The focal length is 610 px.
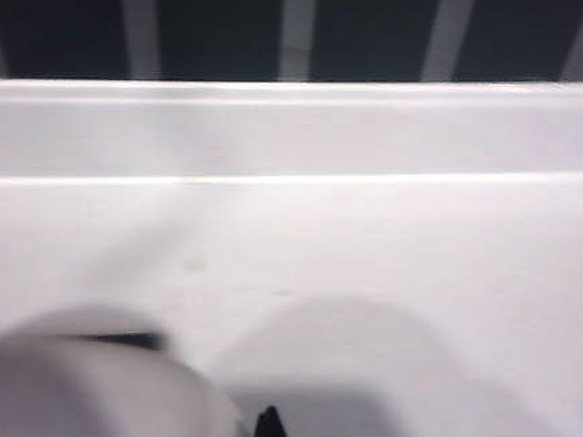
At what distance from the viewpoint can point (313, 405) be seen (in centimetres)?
25.0

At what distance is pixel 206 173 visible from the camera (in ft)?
1.147

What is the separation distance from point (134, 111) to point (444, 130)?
0.169 meters

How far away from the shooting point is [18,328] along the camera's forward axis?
274 millimetres

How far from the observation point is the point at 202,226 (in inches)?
12.86

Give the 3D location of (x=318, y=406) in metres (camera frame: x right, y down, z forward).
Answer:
(0.011, 0.076, 0.249)

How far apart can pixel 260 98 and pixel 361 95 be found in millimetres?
55

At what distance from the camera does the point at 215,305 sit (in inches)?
11.31

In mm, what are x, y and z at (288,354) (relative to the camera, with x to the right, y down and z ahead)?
(-1, 60, 268)

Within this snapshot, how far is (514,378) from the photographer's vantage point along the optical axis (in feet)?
0.859

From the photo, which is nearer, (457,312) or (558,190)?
(457,312)

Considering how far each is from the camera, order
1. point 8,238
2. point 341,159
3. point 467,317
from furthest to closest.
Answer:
1. point 341,159
2. point 8,238
3. point 467,317

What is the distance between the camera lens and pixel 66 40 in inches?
12.00

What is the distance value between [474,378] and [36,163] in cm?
25.3

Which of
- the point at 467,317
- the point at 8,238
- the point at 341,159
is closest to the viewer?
the point at 467,317

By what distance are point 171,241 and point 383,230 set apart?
0.112 m

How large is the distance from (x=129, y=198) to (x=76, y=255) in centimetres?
4.8

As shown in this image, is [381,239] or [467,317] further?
[381,239]

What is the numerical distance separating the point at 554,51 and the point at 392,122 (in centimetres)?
9.2

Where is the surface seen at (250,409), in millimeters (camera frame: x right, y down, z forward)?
(-16, 77, 248)

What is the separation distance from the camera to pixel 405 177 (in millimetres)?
358

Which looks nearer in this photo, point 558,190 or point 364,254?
point 364,254

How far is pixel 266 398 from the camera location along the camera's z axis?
0.251m
